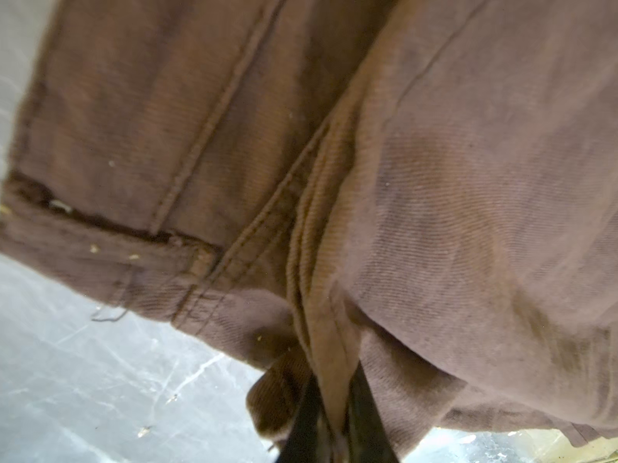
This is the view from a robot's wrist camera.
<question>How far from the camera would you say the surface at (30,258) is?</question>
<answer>The camera is 8.3 cm from the surface at (30,258).</answer>
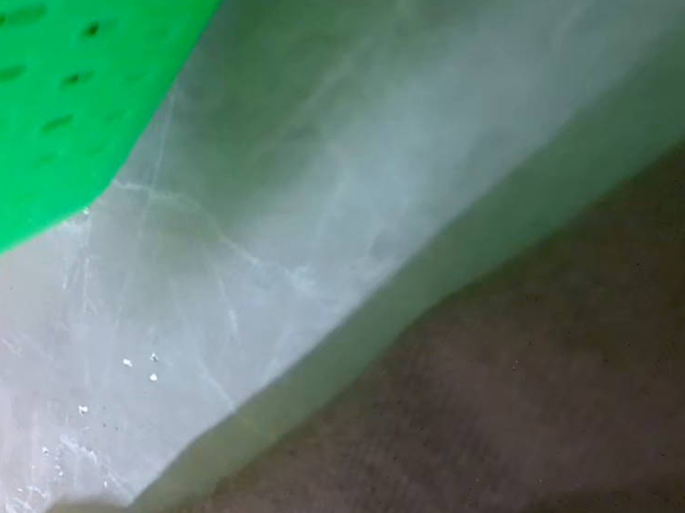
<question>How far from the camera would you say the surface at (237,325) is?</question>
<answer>The camera is 10.6 cm from the surface at (237,325).</answer>
